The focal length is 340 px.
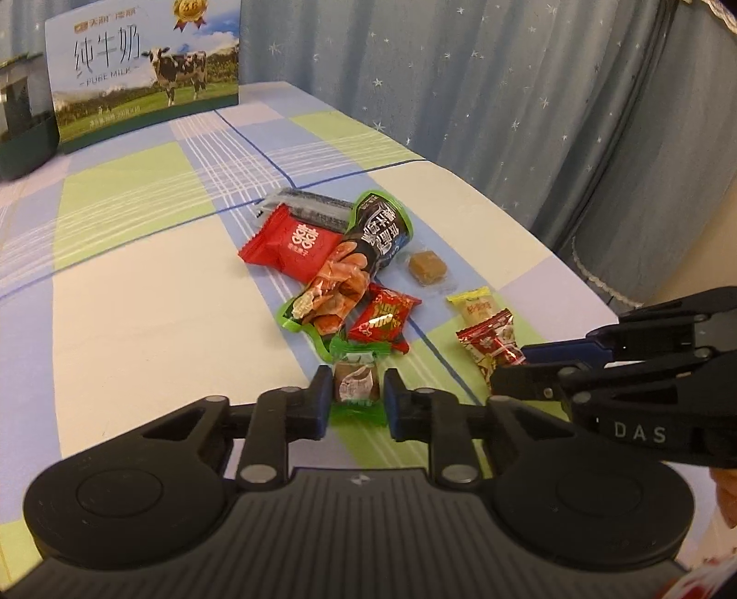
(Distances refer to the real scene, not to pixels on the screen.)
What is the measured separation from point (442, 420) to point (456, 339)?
0.415 feet

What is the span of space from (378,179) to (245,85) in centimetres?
41.0

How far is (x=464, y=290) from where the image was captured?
23.4cm

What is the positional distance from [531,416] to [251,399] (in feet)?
0.43

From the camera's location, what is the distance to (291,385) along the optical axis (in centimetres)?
16.9

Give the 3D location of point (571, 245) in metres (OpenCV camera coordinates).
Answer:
(0.776, -0.167, 1.084)

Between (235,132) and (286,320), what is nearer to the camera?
(286,320)

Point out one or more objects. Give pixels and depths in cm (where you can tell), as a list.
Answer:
- green-edged candy [357,383]: 14.4 cm
- checked tablecloth [138,286]: 19.4 cm
- clear-wrapped brown cube [426,267]
- red spicy packet [385,323]: 18.4 cm
- yellow candy [477,304]: 21.3 cm
- milk carton box [148,69]: 31.7 cm

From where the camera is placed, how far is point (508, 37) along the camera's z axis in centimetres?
64.8

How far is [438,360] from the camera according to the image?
0.19m

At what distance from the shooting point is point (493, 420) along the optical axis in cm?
8.5

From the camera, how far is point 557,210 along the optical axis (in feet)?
3.58

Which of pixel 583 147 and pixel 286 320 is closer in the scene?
pixel 286 320

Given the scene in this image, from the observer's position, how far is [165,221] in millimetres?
240

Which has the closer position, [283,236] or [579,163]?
[283,236]

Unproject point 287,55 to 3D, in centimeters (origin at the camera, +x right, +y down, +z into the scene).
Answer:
(-14.6, -47.9, 56.7)

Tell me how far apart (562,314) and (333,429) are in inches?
7.54

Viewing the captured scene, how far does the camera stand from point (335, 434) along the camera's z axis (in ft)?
0.51
